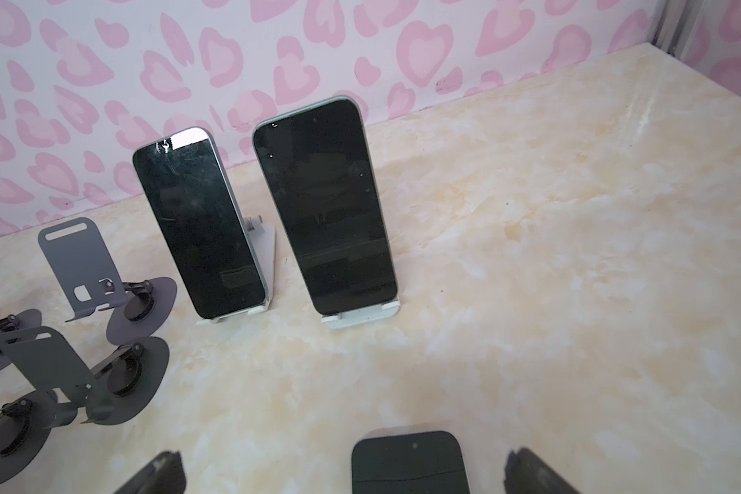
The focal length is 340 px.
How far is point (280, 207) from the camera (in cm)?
23.5
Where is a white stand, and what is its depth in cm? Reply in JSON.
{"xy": [382, 311], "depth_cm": 27.8}
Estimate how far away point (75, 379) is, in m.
0.263
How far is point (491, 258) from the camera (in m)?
0.293
